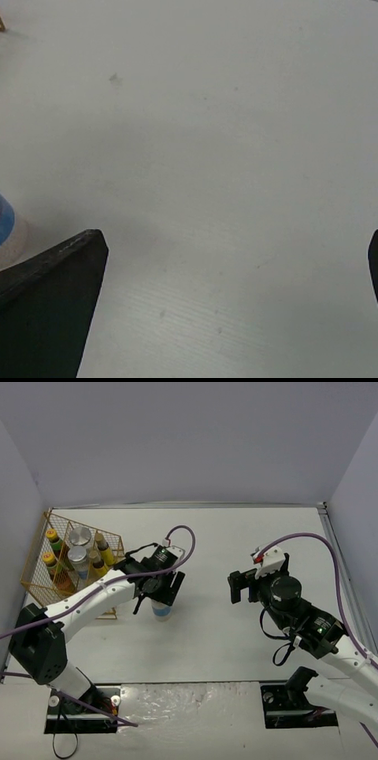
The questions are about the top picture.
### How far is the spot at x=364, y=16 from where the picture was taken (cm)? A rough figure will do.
55

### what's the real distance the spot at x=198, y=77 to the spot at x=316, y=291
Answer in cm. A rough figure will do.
27

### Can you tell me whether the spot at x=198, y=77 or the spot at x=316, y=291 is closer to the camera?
spot at x=316, y=291

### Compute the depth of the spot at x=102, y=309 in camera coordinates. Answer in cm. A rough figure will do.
40

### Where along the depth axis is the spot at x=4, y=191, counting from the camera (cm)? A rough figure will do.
46

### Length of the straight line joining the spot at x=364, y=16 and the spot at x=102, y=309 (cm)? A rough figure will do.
47

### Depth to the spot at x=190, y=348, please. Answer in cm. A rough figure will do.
38

